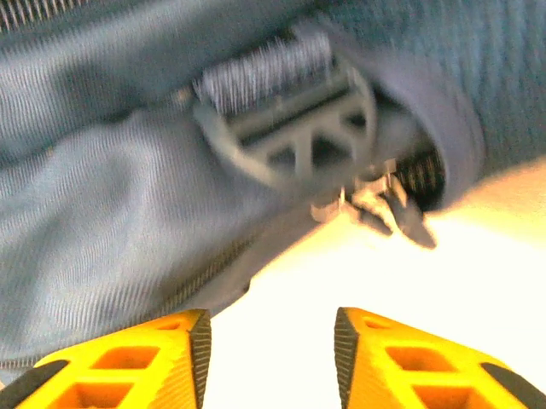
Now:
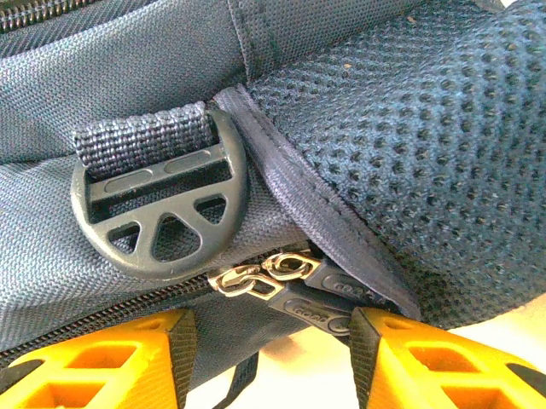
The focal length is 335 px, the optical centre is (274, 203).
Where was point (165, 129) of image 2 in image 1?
moved
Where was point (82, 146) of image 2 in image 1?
moved
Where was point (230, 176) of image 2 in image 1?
moved
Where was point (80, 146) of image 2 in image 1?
moved
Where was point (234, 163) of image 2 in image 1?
moved
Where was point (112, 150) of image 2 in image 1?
moved
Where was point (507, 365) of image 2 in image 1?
on the gripper
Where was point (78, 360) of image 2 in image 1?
on the gripper
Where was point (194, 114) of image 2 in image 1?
moved
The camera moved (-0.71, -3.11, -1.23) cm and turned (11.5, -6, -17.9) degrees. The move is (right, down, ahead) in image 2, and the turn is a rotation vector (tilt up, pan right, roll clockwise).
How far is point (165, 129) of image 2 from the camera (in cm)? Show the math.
In image 1: it moved, so can't triangulate
Estimated depth ≈ 7.2 cm
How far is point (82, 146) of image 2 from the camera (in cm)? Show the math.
In image 1: it moved, so can't triangulate
Estimated depth ≈ 7.0 cm
